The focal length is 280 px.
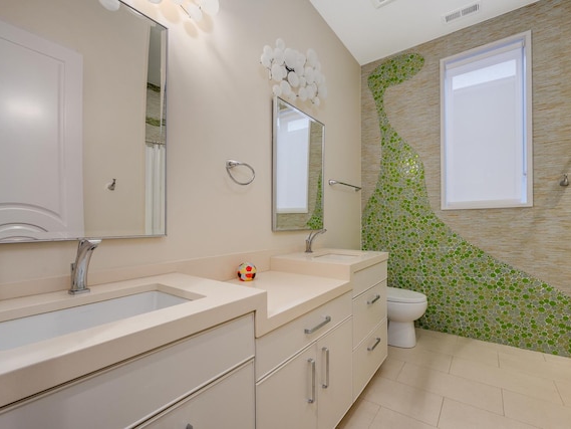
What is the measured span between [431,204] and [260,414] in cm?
225

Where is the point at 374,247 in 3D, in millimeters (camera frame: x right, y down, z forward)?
(915, 338, 2787)

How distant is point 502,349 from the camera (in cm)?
213

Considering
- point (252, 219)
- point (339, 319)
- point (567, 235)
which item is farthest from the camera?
point (567, 235)

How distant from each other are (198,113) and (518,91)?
2.49 meters

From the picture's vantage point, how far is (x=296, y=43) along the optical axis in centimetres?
195

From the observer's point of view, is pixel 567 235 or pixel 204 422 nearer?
pixel 204 422

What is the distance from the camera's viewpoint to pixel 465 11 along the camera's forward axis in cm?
214

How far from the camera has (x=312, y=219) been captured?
2.10 meters

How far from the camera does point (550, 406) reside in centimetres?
149

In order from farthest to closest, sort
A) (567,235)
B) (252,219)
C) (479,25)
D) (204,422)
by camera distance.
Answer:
(479,25) > (567,235) > (252,219) > (204,422)

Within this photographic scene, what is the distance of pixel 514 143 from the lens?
85.4 inches

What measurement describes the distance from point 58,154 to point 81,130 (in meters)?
0.11

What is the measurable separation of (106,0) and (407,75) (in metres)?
2.48

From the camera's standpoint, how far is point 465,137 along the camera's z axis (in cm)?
238

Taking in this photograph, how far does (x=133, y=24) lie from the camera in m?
1.08

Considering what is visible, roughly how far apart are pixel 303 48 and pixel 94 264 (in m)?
1.91

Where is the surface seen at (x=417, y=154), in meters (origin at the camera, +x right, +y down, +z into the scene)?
(1.24, -0.56, 2.54)

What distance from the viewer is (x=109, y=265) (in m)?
1.01

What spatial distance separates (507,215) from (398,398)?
1638 millimetres

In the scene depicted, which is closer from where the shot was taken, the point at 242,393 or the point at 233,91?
the point at 242,393

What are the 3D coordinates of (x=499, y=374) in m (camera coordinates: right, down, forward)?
(1.44, 1.08, 1.81)

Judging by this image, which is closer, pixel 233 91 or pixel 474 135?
pixel 233 91
